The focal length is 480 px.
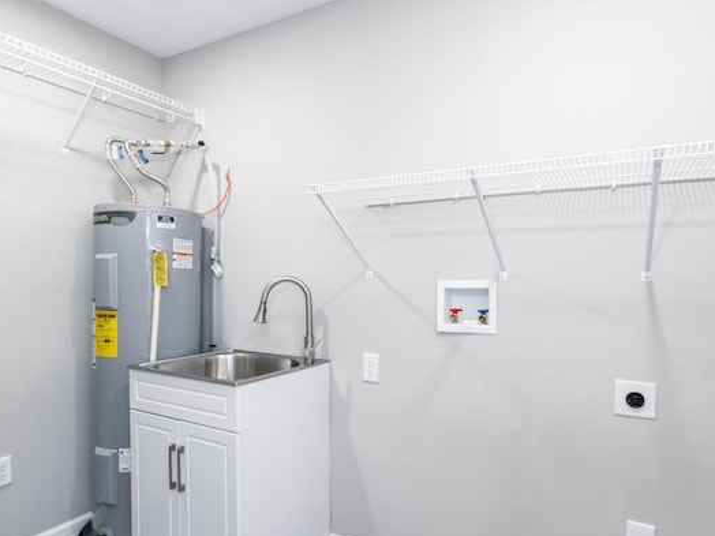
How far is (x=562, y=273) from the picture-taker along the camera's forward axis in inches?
68.1

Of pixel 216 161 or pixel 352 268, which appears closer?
pixel 352 268

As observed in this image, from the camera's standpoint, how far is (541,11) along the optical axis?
177cm

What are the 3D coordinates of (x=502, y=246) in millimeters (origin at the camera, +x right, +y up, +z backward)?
(539, 81, -1827)

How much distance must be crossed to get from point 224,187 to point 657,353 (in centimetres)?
202

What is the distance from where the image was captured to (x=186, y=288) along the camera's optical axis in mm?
2290

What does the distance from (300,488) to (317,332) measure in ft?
2.18

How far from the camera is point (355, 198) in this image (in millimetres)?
2125

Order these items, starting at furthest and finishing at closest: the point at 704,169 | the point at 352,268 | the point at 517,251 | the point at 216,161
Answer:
the point at 216,161, the point at 352,268, the point at 517,251, the point at 704,169

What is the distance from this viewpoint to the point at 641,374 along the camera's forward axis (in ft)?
5.28

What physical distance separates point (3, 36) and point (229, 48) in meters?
1.08

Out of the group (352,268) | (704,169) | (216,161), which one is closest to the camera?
(704,169)

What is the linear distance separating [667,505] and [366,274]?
51.2 inches

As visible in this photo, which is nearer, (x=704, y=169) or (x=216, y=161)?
(x=704, y=169)

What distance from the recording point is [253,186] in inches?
95.3

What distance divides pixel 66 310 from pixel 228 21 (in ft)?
5.29

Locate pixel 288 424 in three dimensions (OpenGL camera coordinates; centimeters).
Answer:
(-28, -63, -194)

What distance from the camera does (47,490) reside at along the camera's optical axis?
2.14m

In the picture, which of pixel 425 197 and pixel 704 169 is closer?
pixel 704 169

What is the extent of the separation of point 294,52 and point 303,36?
85 mm

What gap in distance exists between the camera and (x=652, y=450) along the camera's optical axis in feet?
5.23

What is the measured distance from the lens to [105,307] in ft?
6.93

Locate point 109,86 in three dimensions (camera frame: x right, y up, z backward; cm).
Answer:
(-127, 93, -241)
